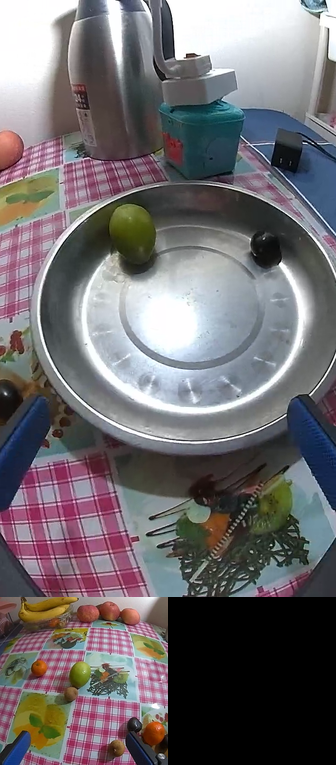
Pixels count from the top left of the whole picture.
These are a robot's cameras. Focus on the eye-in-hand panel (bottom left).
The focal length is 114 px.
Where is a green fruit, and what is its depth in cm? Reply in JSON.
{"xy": [80, 674], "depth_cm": 19.6}
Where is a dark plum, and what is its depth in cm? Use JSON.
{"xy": [134, 725], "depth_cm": 16.0}
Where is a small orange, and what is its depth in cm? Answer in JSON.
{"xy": [38, 668], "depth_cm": 22.5}
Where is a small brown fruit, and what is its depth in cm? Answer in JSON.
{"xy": [115, 747], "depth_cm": 14.6}
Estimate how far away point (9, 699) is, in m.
0.23
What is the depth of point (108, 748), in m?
0.17
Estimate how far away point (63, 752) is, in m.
0.17
